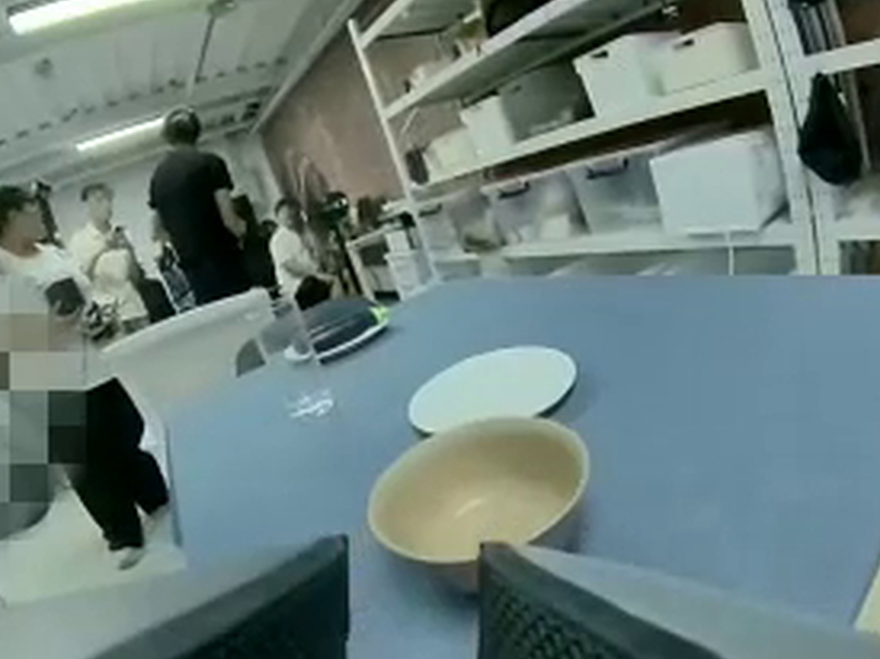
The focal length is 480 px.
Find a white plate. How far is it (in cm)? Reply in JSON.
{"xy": [497, 388], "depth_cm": 42.9}
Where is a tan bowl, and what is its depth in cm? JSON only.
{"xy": [475, 491], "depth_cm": 27.8}
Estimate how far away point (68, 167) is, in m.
4.181
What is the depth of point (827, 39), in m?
1.106
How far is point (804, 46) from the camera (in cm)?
90.1
